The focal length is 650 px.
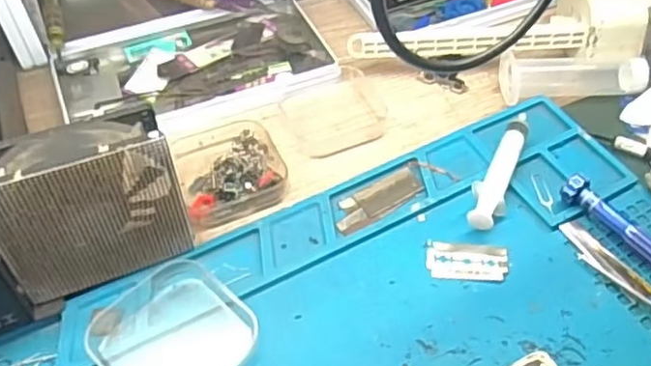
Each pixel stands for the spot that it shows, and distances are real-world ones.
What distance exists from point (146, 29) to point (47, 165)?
0.746 ft

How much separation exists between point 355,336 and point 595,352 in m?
0.12

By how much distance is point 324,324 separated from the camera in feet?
1.06

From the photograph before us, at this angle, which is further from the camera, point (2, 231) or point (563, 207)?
point (563, 207)

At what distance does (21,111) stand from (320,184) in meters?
0.20

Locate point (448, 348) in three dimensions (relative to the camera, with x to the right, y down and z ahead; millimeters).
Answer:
(60, 80, 310)

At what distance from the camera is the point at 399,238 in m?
0.35

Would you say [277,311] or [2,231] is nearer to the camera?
[2,231]

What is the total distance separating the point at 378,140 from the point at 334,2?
0.507 ft

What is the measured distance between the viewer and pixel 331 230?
0.36m

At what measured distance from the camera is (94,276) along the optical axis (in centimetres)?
33.7

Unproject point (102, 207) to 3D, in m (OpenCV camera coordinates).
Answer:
(-0.101, 0.011, 0.308)

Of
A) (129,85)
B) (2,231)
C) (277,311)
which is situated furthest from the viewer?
(129,85)

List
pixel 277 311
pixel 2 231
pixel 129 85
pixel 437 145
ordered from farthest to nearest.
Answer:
pixel 129 85, pixel 437 145, pixel 277 311, pixel 2 231

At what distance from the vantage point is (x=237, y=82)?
0.45 metres

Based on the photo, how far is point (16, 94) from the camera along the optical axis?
44.7 centimetres

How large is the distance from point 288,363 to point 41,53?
0.928ft

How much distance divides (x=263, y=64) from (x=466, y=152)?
0.16 meters

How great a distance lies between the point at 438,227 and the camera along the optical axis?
0.36 m

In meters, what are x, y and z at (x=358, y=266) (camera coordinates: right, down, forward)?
(0.018, 0.044, 0.344)

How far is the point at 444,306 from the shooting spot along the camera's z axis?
0.33 m

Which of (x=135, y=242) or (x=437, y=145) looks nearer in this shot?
(x=135, y=242)

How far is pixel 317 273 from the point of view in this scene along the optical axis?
0.34 m
